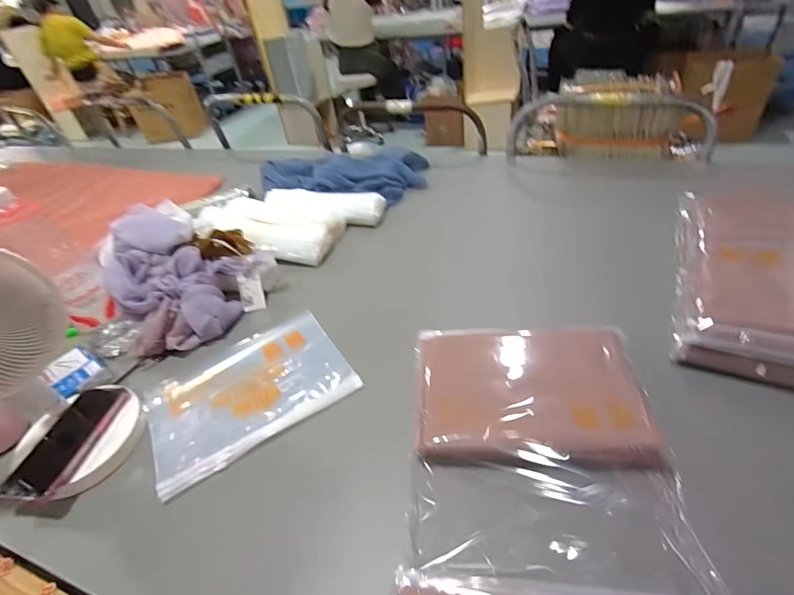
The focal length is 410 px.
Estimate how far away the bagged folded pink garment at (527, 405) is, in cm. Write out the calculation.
Opposite edges: (417, 434), (661, 434)
Actual size ≈ 32.8 cm
Size in the image = 661 - 417 = 244 px
Distance = focal length · actual size / size in the image = 410 · 32.8 / 244 = 55.1 cm
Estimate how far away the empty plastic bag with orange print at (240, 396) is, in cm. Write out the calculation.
Opposite edges: (155, 487), (355, 372)
Actual size ≈ 36.0 cm
Size in the image = √((355 - 155)² + (487 - 372)²) = 231 px
Distance = focal length · actual size / size in the image = 410 · 36.0 / 231 = 63.9 cm
